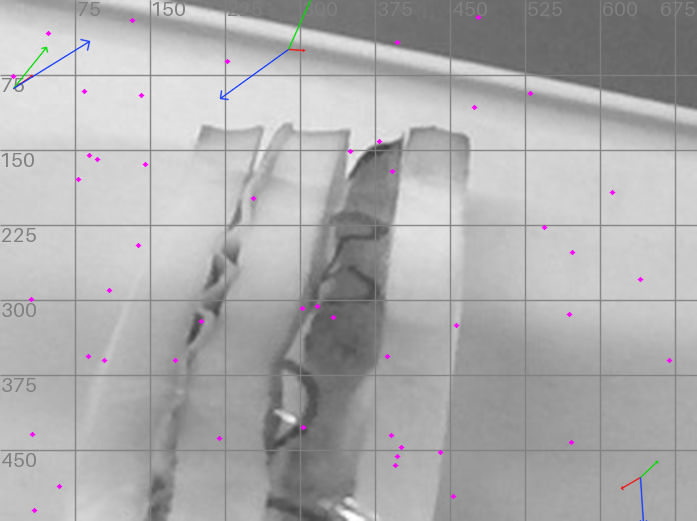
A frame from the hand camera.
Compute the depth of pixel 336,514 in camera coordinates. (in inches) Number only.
4.4
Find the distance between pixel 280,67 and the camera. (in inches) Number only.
9.3
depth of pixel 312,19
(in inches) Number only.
9.3
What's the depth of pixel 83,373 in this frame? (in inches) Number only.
9.4
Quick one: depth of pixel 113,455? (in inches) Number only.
4.5
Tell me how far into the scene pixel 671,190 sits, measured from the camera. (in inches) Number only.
9.7
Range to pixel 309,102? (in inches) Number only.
9.3
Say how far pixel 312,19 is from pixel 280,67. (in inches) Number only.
0.5
